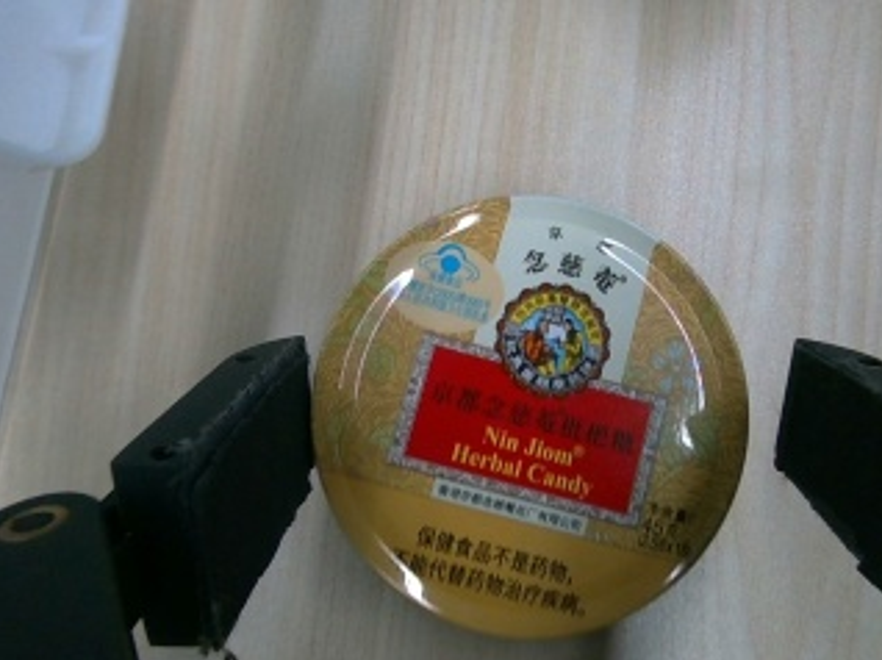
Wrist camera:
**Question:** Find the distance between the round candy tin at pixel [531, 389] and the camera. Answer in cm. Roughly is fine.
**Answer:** It's 10 cm away.

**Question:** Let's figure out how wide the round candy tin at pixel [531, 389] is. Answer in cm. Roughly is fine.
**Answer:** Looks like 7 cm.

